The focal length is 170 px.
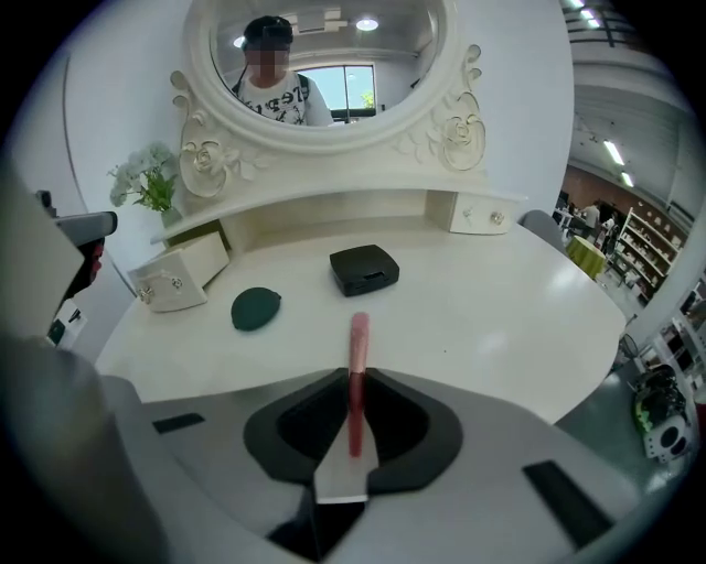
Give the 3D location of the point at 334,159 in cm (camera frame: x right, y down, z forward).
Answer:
(-3.8, -23.8, 26.7)

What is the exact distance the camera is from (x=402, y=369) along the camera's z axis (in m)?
0.112

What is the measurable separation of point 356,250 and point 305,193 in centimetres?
11.1

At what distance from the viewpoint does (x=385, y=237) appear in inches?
10.85

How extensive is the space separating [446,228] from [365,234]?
15.2 centimetres

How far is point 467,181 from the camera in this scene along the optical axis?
0.294 m

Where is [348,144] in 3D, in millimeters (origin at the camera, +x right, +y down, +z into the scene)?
(-12, -255, 247)

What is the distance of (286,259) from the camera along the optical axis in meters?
0.240

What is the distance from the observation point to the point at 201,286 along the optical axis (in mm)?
171

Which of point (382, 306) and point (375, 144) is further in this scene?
point (375, 144)

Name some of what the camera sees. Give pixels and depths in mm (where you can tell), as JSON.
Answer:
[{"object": "pink tube", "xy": [359, 342]}, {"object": "oval mirror", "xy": [320, 67]}, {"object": "black compact", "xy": [365, 268], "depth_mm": 173}]

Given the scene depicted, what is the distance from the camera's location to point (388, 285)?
18.1 cm

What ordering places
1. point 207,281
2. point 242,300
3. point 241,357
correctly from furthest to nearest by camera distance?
point 207,281, point 242,300, point 241,357

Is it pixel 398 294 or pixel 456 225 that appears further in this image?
pixel 456 225

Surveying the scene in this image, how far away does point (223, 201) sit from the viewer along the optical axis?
0.275 metres

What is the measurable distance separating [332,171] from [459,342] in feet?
1.105

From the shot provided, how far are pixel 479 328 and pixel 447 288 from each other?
58 millimetres

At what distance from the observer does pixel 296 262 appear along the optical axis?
0.760 feet
